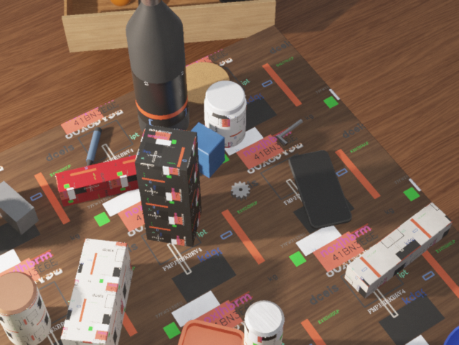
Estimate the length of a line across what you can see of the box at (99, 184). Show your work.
Real span ≈ 5.6 cm
Edges: (95, 164), (103, 197)
Span in the image = sqrt((103 - 95)^2 + (197 - 164)^2) = 34 px
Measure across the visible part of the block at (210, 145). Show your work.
Real span ≈ 7.7 cm
Edges: (206, 126), (215, 170)
Span in the image = sqrt((215 - 206)^2 + (170 - 126)^2) = 45 px
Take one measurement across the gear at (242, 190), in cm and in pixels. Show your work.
Real span ≈ 2.8 cm
Edges: (232, 189), (249, 192)
Span in the image = sqrt((249 - 232)^2 + (192 - 189)^2) = 17 px
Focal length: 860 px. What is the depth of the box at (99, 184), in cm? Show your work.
Depth = focal length * real span / span in the image = 860 * 5.6 / 34 = 141.6 cm
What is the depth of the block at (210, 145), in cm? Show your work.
Depth = focal length * real span / span in the image = 860 * 7.7 / 45 = 147.2 cm
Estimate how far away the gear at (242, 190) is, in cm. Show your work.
Depth = focal length * real span / span in the image = 860 * 2.8 / 17 = 141.6 cm
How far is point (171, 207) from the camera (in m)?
1.278
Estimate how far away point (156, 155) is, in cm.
120.3
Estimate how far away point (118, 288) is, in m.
1.237
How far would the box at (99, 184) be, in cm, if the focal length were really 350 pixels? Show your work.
Depth = focal length * real span / span in the image = 350 * 5.6 / 34 = 57.6 cm
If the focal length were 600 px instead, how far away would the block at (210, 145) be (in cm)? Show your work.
Depth = focal length * real span / span in the image = 600 * 7.7 / 45 = 102.7 cm
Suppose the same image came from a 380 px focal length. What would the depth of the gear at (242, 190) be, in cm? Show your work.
Depth = focal length * real span / span in the image = 380 * 2.8 / 17 = 62.6 cm
